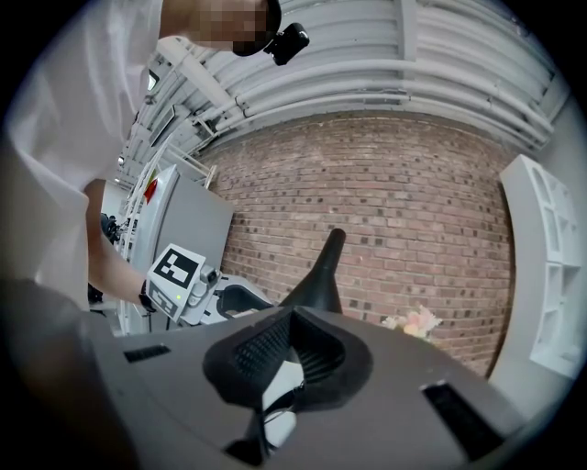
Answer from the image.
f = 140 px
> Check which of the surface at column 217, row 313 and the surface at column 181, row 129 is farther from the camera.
I'd go with the surface at column 181, row 129.
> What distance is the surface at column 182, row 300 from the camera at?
13.6cm from the camera.
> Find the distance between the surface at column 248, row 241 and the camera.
Approximately 101.8cm.
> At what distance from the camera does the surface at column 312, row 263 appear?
80.8cm or so.
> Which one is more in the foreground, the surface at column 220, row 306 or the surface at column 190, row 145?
The closer one is the surface at column 220, row 306.
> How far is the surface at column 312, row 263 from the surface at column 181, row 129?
Looks like 243.9cm.
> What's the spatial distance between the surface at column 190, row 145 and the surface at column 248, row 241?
~201.7cm
